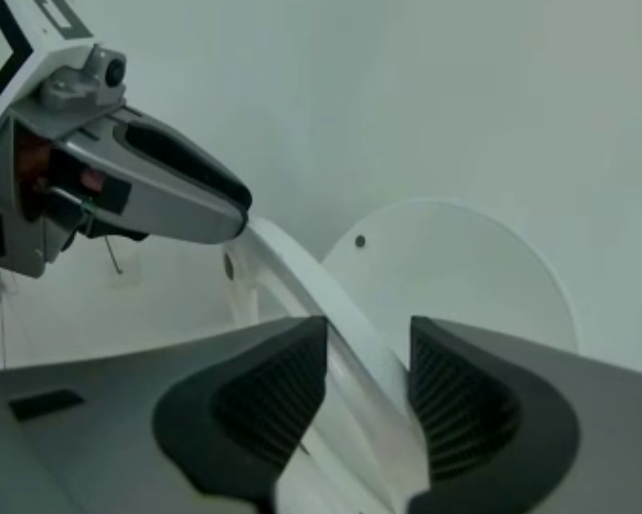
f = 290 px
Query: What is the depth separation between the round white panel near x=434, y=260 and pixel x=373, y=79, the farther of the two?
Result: Approximately 35.2 centimetres
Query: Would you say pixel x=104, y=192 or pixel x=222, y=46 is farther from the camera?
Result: Pixel x=222, y=46
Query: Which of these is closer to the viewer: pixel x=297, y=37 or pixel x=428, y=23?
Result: Pixel x=428, y=23
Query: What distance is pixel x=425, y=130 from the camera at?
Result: Approximately 56.2 centimetres
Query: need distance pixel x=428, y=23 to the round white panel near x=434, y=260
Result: Approximately 56.2 centimetres
